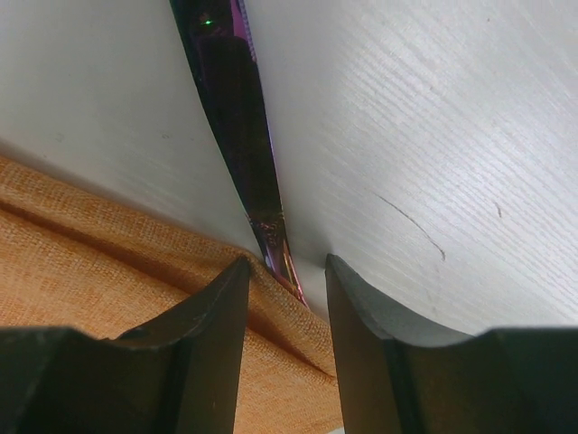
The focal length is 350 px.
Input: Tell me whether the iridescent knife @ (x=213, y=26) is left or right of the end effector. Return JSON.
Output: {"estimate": "left"}
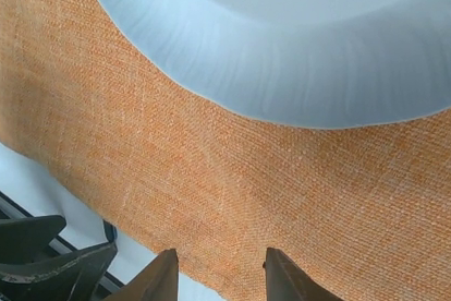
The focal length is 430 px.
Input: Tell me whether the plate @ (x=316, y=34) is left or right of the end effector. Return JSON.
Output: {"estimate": "right"}
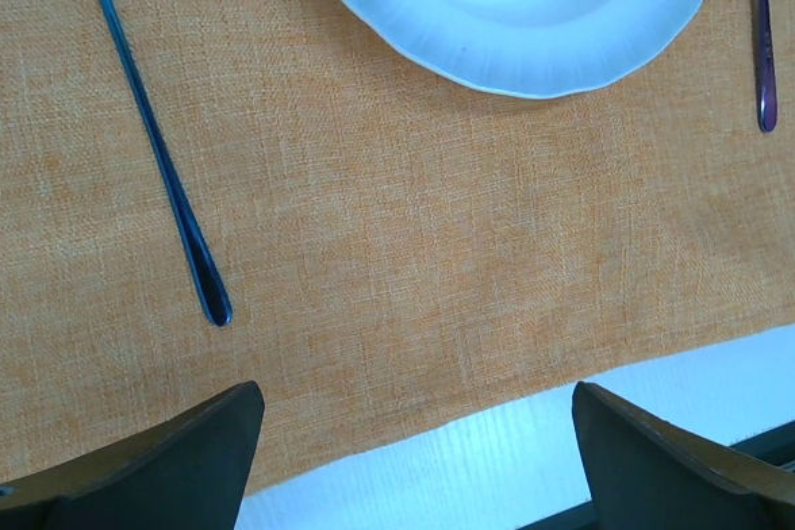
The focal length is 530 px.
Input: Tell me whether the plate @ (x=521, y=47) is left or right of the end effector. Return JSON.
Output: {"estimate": "right"}
